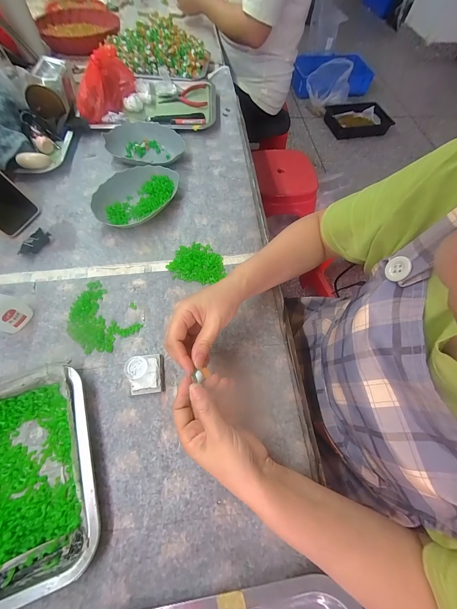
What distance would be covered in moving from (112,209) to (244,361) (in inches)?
14.03

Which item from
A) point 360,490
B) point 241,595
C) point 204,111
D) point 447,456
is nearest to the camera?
point 447,456

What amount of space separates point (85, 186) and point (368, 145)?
1.982 metres

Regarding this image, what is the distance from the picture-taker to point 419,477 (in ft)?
0.691

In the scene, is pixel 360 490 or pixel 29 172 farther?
pixel 29 172

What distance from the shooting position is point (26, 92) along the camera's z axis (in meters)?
0.475

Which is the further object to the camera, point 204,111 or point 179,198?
point 204,111

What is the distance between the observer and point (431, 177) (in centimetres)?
20.2

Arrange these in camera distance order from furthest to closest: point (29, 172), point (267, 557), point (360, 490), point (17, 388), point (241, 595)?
point (29, 172), point (360, 490), point (17, 388), point (267, 557), point (241, 595)

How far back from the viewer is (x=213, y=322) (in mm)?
266

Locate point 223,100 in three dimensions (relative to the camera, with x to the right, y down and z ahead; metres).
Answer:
(-0.015, -0.522, 0.616)

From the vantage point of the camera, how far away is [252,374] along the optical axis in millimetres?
328

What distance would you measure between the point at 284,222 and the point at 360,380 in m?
0.956

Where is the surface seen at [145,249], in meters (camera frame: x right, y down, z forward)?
(-0.144, -0.094, 0.413)

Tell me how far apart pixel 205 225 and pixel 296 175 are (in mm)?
667

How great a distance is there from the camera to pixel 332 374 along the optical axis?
32.6 cm

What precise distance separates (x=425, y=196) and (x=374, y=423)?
215 mm

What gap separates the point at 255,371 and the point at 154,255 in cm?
25.2

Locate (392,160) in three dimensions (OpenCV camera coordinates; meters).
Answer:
(1.106, -0.976, 1.672)

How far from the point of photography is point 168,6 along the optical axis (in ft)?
2.976

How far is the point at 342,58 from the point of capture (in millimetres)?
1717

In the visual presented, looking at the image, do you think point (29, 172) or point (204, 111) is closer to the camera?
point (29, 172)

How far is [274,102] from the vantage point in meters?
0.942
